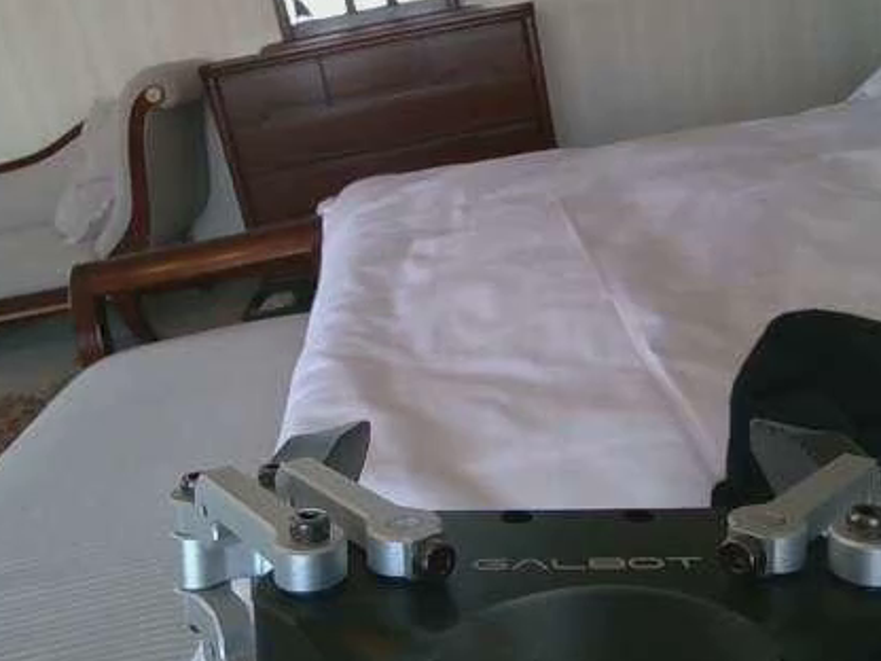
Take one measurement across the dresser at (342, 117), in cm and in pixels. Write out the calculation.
Actual size ≈ 113.1 cm
Edge pixels: (225, 150), (541, 61)
Size in the image = √((541 - 225)² + (150 - 61)²) = 328 px
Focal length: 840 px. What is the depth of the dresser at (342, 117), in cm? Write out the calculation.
Depth = focal length × actual size / size in the image = 840 × 113.1 / 328 = 289.6 cm
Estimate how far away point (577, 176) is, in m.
1.234
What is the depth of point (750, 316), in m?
0.675
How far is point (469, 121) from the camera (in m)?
2.917
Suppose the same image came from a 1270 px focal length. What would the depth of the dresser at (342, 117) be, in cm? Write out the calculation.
Depth = focal length × actual size / size in the image = 1270 × 113.1 / 328 = 437.9 cm
